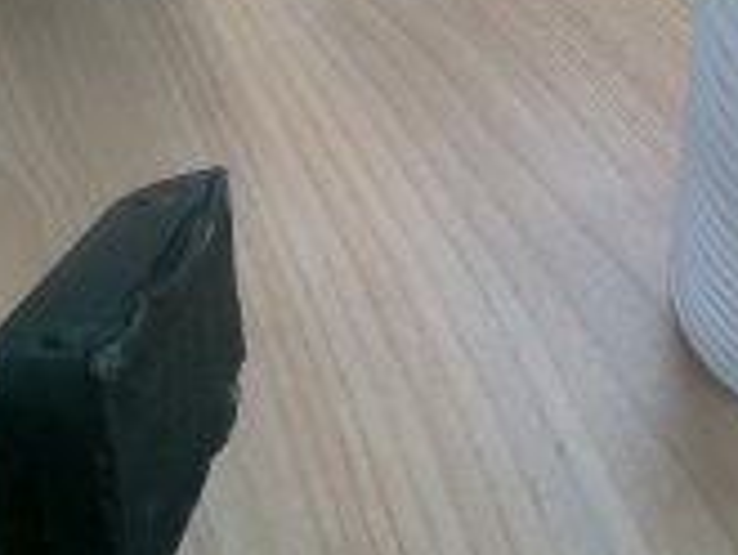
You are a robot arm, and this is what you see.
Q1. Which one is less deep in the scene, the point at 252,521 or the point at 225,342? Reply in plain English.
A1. the point at 225,342

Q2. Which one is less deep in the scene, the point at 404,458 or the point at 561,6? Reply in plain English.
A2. the point at 404,458

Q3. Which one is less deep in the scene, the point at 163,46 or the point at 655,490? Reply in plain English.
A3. the point at 655,490

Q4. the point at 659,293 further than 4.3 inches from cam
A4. yep

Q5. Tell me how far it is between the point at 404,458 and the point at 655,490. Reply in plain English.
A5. I get 1.9 inches.

